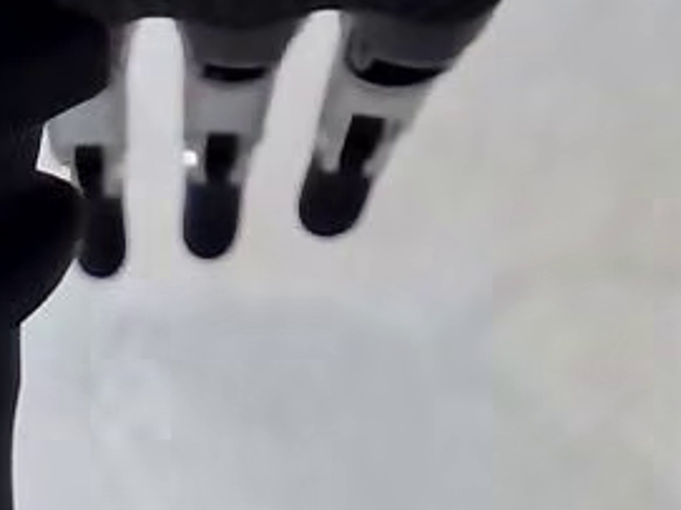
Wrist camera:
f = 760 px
The distance between the lens and point (621, 433) is 255 mm.
The distance separating point (601, 413) and point (54, 54) is roughly 228 mm.
The camera sees point (654, 493) at a depth of 262 mm.
From the viewpoint of this photo, point (601, 413) is 252 mm away.
The scene depth at point (54, 54) is 55 mm.
Seen from the camera, point (647, 473) lies at a depth of 260 mm.
The camera is separated from point (119, 89) by 121 mm.
